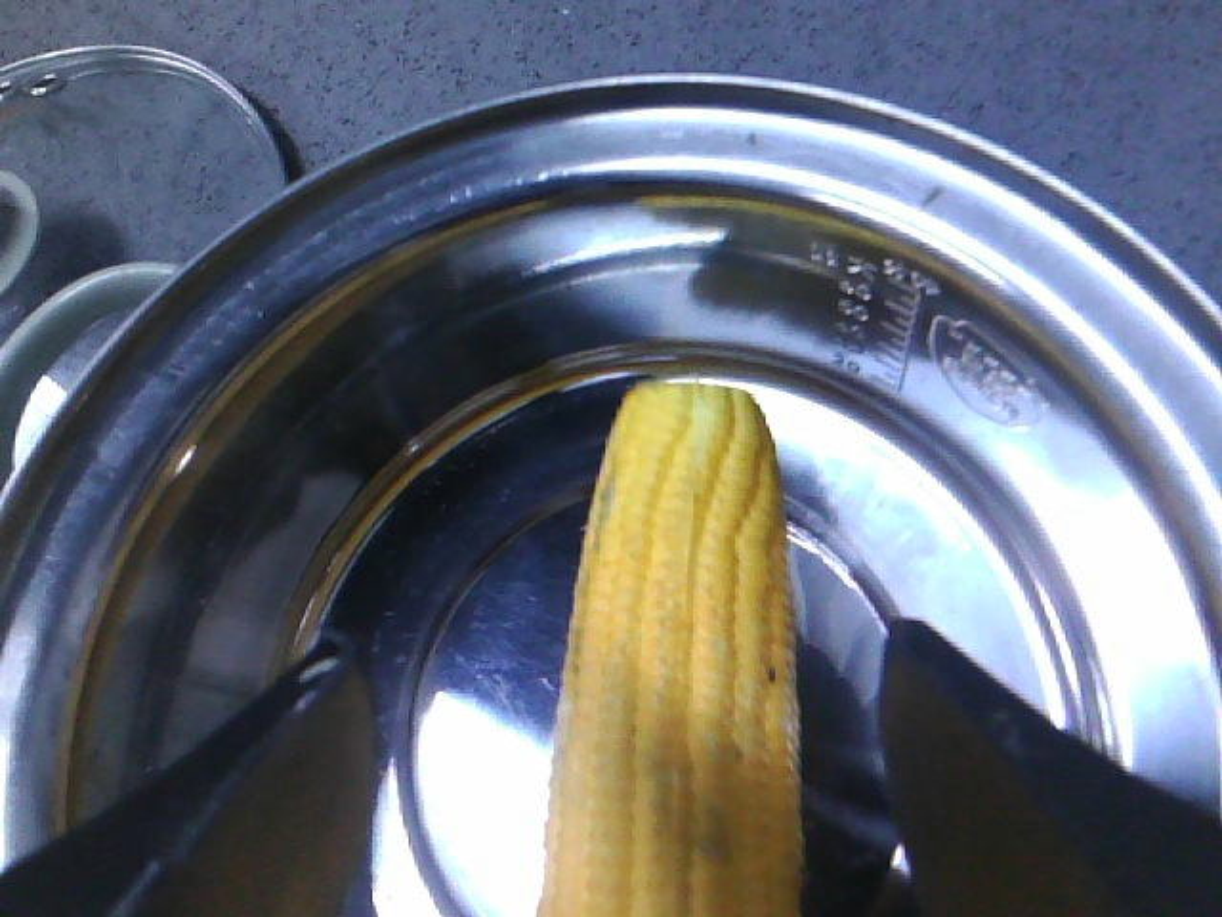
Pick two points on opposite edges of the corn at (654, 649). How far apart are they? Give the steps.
Real size ~ 4.5 cm
Edge pixels: (568, 649), (795, 649)
Size in the image = 795 - 568 = 227 px
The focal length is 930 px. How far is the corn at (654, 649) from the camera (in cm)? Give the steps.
Depth = focal length * real size / size in the image = 930 * 4.5 / 227 = 18.4 cm
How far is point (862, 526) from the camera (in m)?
0.226
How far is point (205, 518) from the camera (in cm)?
20.2
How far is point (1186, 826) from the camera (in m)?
0.072
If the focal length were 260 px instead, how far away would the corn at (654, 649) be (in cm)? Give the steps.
Depth = focal length * real size / size in the image = 260 * 4.5 / 227 = 5.2 cm
